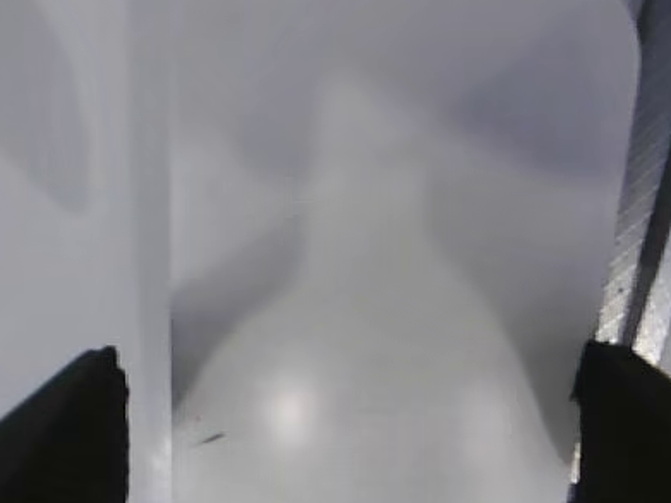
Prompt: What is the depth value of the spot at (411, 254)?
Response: 123 millimetres

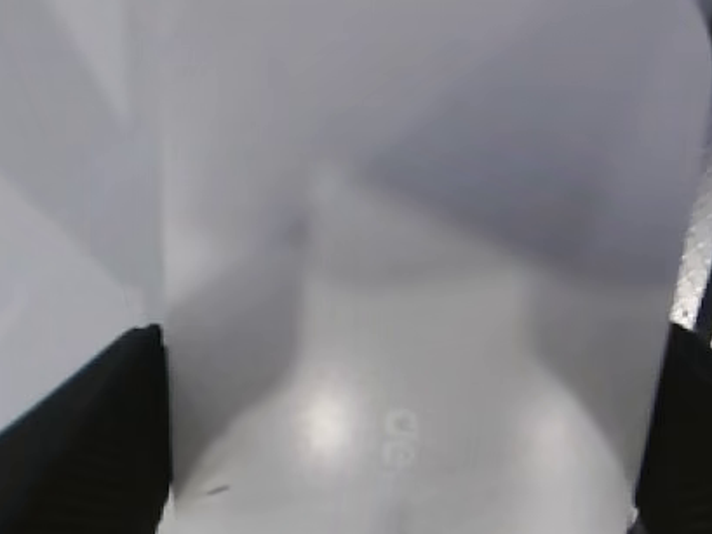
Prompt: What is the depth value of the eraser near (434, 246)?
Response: 99 millimetres

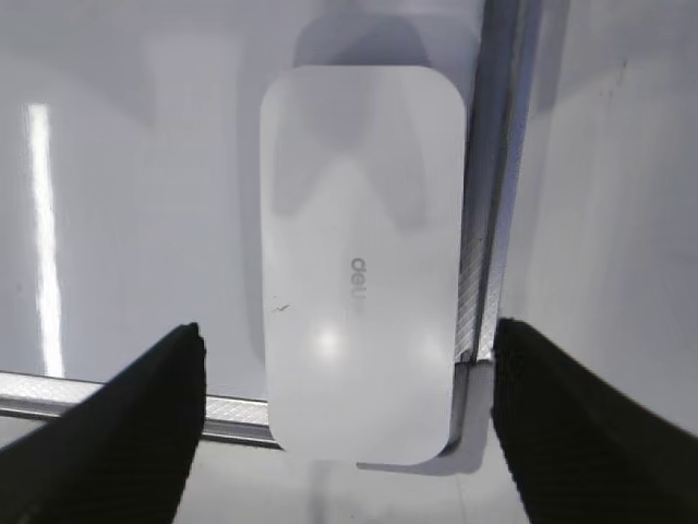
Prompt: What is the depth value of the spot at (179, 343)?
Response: 105 millimetres

